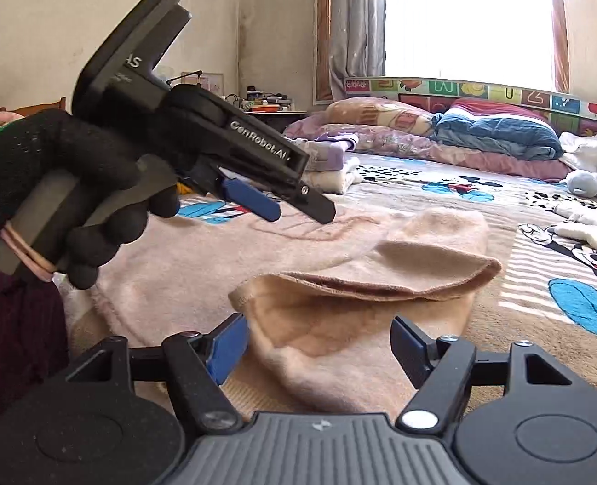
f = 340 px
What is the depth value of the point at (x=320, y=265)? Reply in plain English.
The image puts the point at (x=320, y=265) at a depth of 0.36 m.
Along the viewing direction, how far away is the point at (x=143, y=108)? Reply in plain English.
The point at (x=143, y=108) has a depth from the camera of 0.15 m.
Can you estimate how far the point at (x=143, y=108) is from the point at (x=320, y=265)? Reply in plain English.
Taking depth into account, the point at (x=320, y=265) and the point at (x=143, y=108) are 0.25 m apart.
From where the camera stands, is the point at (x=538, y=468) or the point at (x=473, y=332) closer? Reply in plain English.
In this photo, of the point at (x=538, y=468) and the point at (x=473, y=332), the one closer to the camera is the point at (x=538, y=468).
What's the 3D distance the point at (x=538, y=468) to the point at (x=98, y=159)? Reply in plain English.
Straight-line distance, the point at (x=538, y=468) to the point at (x=98, y=159): 0.20 m.
